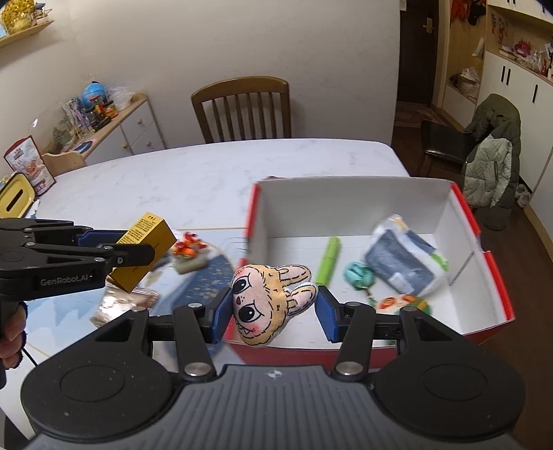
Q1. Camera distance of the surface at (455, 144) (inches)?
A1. approx. 43.1 inches

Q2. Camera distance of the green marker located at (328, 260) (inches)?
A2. approx. 13.7 inches

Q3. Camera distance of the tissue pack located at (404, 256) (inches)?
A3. approx. 11.7 inches

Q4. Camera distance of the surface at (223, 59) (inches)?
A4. approx. 39.2 inches

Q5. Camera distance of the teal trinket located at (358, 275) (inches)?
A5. approx. 12.5 inches

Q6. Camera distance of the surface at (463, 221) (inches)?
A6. approx. 10.5 inches

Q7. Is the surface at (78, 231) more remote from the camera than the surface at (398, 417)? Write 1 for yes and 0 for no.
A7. 1

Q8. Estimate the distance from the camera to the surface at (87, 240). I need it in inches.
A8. approx. 7.1 inches

